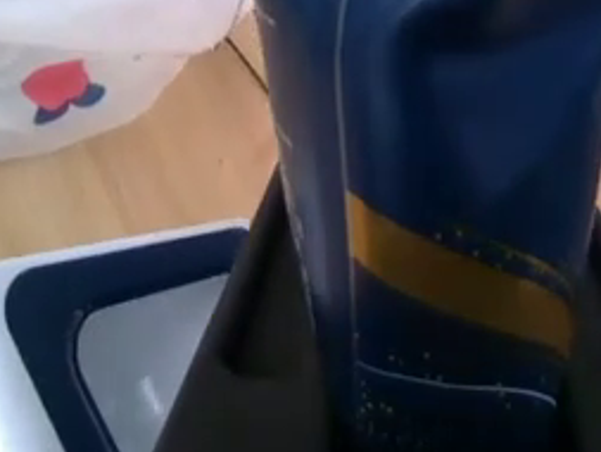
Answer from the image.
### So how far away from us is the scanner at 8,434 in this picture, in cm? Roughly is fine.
13 centimetres.

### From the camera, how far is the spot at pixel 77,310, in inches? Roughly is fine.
6 inches.

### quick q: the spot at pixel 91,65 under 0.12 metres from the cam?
No.

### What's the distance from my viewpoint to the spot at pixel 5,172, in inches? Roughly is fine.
10 inches.

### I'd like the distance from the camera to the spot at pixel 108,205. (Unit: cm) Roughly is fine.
29 centimetres.

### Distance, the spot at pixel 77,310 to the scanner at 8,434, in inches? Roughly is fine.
1 inch.

